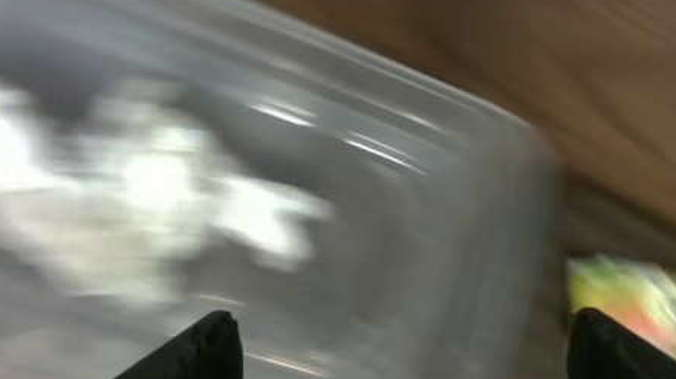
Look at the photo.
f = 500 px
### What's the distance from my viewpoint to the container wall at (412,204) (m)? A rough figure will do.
~0.26 metres

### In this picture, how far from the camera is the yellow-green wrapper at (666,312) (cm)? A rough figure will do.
~26 centimetres

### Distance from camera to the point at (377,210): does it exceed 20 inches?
No

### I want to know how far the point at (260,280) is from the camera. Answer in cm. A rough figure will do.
~25 centimetres

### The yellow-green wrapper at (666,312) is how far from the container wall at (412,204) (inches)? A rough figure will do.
~6 inches

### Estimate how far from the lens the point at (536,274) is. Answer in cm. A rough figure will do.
~26 centimetres

